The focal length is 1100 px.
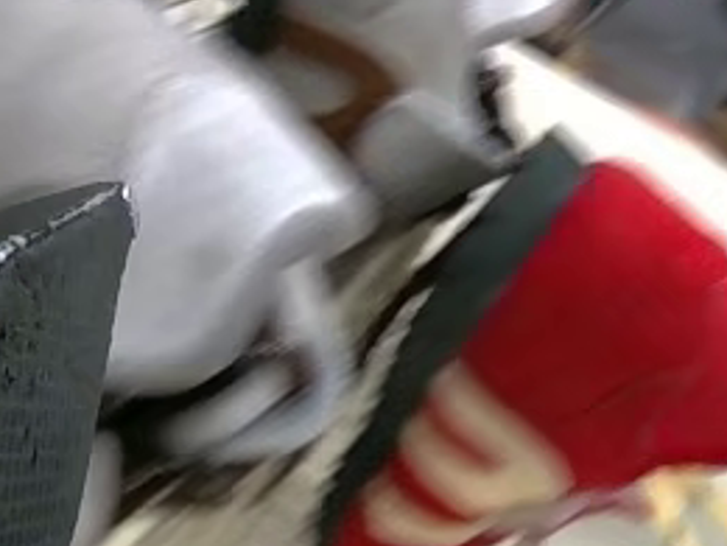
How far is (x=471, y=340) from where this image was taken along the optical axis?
215mm

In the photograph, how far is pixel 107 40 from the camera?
0.13m

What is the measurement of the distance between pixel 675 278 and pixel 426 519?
0.261ft

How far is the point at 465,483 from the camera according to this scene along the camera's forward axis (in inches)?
9.16

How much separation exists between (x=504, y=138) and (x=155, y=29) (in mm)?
122

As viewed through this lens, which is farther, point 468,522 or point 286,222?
point 468,522

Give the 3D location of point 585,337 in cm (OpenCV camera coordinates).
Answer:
(4.2, 1.2, 20.8)

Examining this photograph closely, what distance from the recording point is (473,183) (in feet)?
0.79

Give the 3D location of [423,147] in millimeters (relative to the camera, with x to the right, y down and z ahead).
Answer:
(13, -27, 233)

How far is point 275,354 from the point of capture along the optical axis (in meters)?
0.16

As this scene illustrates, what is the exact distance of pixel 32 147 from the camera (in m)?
0.13

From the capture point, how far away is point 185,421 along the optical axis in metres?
0.16

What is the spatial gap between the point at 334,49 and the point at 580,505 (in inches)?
4.19

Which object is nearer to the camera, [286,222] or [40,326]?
[40,326]

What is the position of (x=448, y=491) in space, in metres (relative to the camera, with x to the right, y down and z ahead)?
(0.018, 0.045, 0.236)

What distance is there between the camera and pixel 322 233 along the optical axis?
142 mm

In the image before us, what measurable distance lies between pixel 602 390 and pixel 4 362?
0.501 ft

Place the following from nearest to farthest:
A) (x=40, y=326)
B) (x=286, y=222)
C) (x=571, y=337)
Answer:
1. (x=40, y=326)
2. (x=286, y=222)
3. (x=571, y=337)

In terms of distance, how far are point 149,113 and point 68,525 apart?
5.7cm

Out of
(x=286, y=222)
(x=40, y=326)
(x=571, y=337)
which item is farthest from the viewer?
(x=571, y=337)

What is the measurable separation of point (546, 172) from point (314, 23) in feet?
0.19

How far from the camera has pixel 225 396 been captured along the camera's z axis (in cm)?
15.9

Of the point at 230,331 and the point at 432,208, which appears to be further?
the point at 432,208
